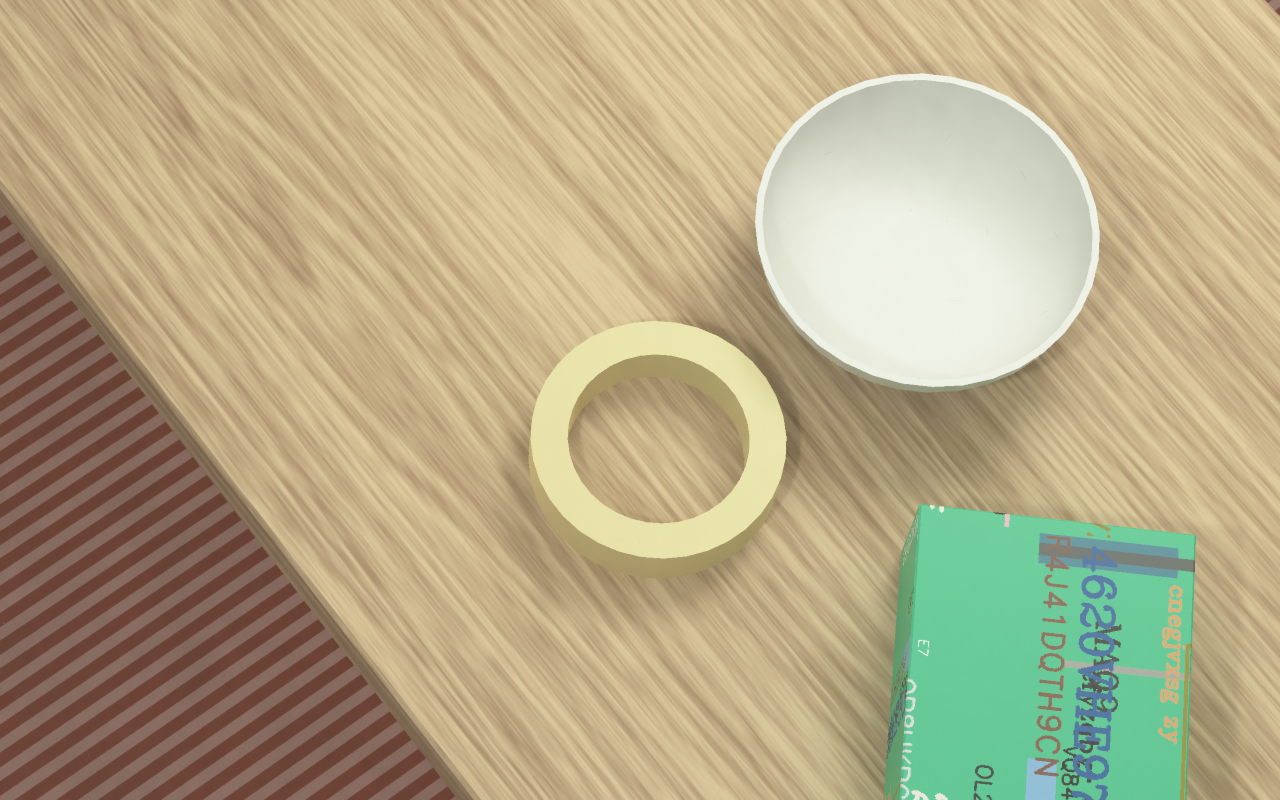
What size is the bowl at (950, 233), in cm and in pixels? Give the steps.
Real size ≈ 14.5 cm
Edge pixels: (756, 233), (1099, 233)
Size in the image = 1099 - 756 = 343 px
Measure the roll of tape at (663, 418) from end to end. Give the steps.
Real size ≈ 11.0 cm
Edge pixels: (627, 573), (685, 325)
Size in the image = √((685 - 627)² + (573 - 325)²) = 255 px
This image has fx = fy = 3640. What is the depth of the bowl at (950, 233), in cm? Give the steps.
Depth = focal length × real size / size in the image = 3640 × 14.5 / 343 = 153.9 cm
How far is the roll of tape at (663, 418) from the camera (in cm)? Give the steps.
Depth = focal length × real size / size in the image = 3640 × 11.0 / 255 = 157.0 cm
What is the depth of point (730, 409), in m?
1.54
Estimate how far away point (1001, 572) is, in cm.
146.6
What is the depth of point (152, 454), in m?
2.17
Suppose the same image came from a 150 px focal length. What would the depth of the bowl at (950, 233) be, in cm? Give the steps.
Depth = focal length × real size / size in the image = 150 × 14.5 / 343 = 6.3 cm
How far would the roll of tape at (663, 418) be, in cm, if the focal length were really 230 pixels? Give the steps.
Depth = focal length × real size / size in the image = 230 × 11.0 / 255 = 9.9 cm
